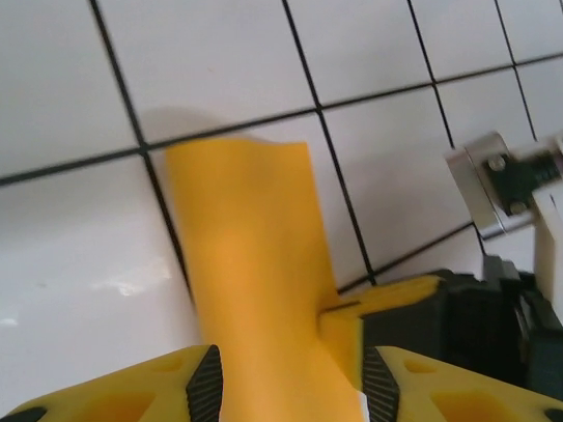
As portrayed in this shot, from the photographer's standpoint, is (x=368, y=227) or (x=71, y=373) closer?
(x=71, y=373)

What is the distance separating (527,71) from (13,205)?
370 mm

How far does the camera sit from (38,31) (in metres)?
0.170

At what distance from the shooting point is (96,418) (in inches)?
2.61

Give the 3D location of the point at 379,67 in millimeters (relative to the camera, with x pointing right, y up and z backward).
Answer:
(62, 90, -257)

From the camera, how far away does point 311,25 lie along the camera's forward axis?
0.235 metres

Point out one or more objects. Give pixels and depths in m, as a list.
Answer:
- paper [244, 233]: 0.194 m

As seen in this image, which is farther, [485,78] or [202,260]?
[485,78]

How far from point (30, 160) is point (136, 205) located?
4.4 centimetres

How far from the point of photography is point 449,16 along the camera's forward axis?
0.965 ft

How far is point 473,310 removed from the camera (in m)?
0.166

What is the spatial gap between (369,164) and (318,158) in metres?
0.036

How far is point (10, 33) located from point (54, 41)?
1.5cm

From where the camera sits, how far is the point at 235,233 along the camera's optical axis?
19.2 cm

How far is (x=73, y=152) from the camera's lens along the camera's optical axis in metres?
0.172

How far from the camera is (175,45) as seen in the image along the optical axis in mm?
197

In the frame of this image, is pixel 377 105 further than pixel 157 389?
Yes

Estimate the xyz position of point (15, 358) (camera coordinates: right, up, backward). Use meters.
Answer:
(-0.101, -0.056, -0.155)
